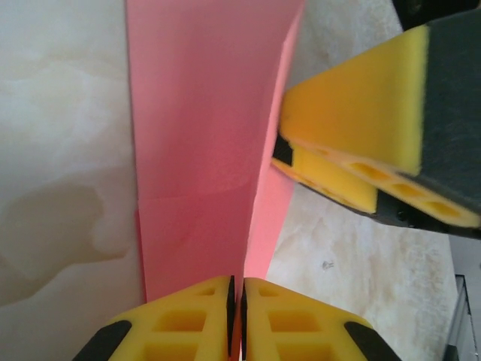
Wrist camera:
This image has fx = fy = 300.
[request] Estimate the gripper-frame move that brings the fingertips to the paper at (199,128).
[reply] You'd move 0.016 m left, 0.039 m up and 0.050 m forward.
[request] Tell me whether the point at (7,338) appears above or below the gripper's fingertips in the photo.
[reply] In the photo, the point at (7,338) is below the gripper's fingertips.
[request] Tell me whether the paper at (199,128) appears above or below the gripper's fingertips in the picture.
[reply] The paper at (199,128) appears above the gripper's fingertips in the picture.
